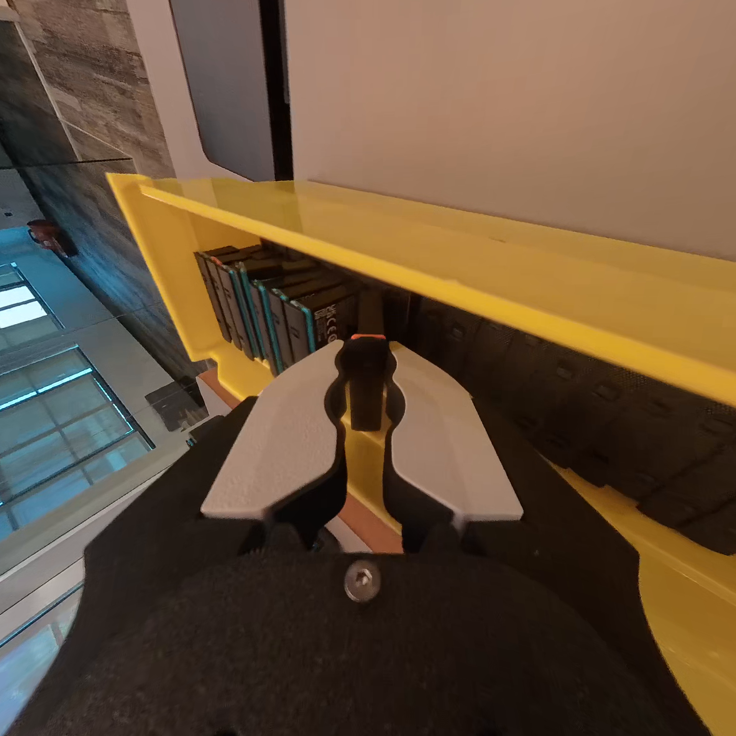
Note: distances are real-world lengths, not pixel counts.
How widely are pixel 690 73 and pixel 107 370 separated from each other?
5823 millimetres

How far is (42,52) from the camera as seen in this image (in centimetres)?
210.6

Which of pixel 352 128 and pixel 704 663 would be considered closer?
pixel 704 663

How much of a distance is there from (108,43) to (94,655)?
255.1 cm

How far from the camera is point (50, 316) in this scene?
16.036ft

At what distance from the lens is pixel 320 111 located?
16.9 centimetres

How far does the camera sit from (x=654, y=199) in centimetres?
10.4

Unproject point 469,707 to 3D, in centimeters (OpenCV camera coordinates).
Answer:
(1.2, 4.2, 3.8)

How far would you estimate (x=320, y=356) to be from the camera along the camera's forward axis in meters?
0.113

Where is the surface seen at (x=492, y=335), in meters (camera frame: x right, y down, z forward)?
(0.049, -0.013, 0.122)

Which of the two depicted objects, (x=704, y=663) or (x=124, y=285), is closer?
(x=704, y=663)

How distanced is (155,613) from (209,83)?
0.295 m

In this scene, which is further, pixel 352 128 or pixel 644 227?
pixel 352 128

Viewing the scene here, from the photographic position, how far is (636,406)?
0.100 metres

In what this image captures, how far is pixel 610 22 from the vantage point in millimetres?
92

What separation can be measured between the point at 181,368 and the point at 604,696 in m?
4.905

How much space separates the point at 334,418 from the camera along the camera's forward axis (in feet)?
0.340
